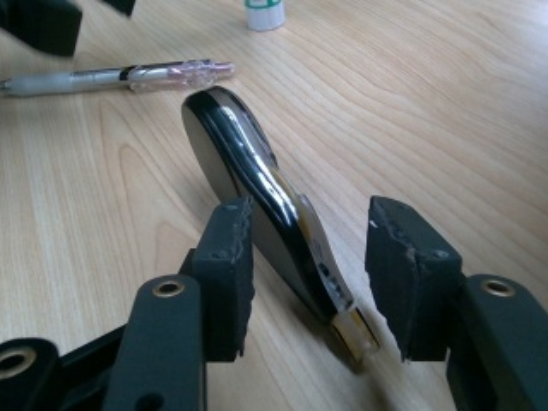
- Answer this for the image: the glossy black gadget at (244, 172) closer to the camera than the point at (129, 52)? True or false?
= True.
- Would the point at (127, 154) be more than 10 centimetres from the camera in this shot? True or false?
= True.
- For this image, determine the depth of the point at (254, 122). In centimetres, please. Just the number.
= 11
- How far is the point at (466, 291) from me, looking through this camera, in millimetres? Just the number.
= 66
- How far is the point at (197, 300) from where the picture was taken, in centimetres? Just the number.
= 6
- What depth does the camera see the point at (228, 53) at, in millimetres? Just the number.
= 231
